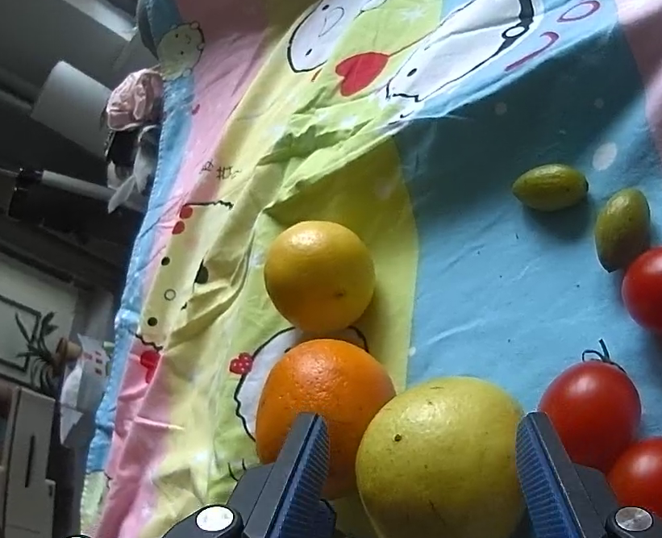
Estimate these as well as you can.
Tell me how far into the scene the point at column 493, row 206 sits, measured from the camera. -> 20.3 centimeters
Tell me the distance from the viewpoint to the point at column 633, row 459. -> 10.3 centimeters
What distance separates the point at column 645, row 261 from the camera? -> 12.3 centimeters
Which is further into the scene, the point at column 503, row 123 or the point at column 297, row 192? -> the point at column 297, row 192
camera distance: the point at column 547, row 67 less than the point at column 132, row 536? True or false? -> true
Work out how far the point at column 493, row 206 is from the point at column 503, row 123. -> 3.6 centimeters
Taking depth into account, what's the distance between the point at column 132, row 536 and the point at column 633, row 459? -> 36.4 centimeters
